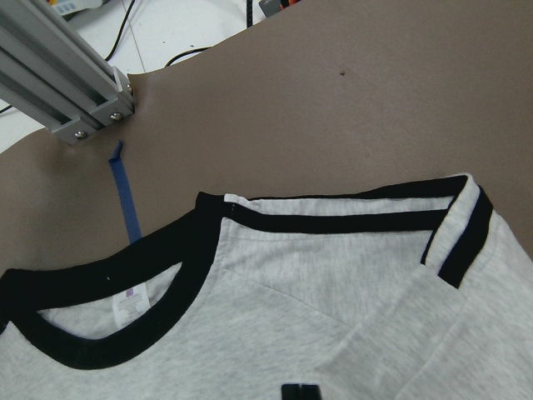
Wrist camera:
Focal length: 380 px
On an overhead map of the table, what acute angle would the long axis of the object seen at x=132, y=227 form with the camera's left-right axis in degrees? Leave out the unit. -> 73
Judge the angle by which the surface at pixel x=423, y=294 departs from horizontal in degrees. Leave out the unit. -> 9
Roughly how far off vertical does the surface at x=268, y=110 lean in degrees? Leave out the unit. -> 90
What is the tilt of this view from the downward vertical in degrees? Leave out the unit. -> 22
